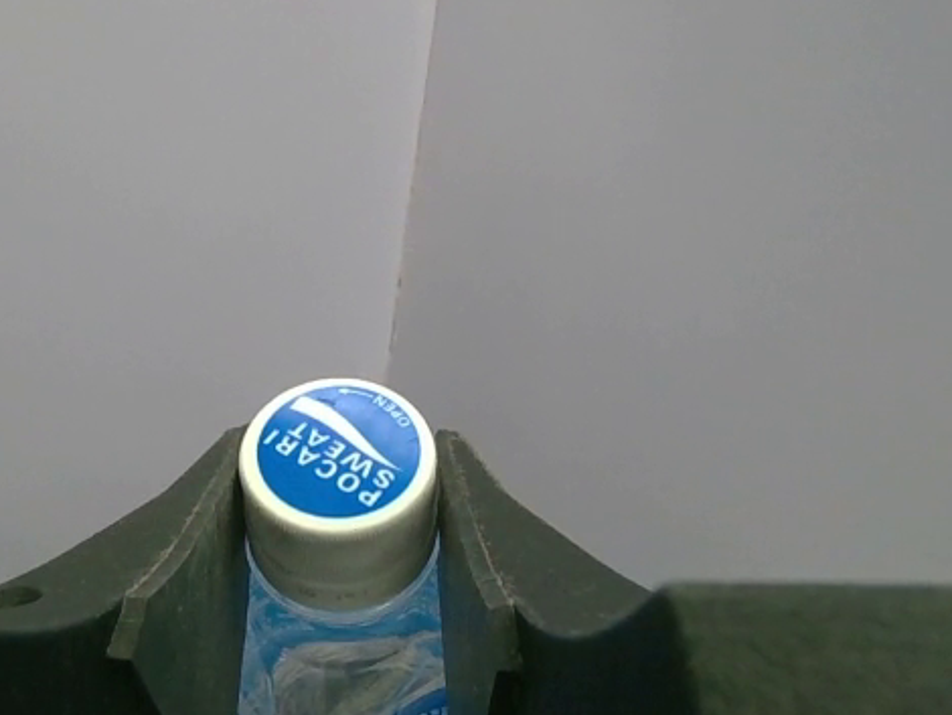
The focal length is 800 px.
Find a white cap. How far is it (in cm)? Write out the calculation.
Location: (339, 454)
Endpoints: (337, 379), (337, 608)
Apparent span = 608 - 379 = 229 px
Real span ≈ 3.6 cm
Distance from the camera = focal length * real span / apparent span = 800 * 3.6 / 229 = 12.6 cm
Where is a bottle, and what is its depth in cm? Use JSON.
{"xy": [343, 703], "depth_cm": 13.9}
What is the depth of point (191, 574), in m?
0.09
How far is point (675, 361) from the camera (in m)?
0.51
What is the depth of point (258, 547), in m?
0.12
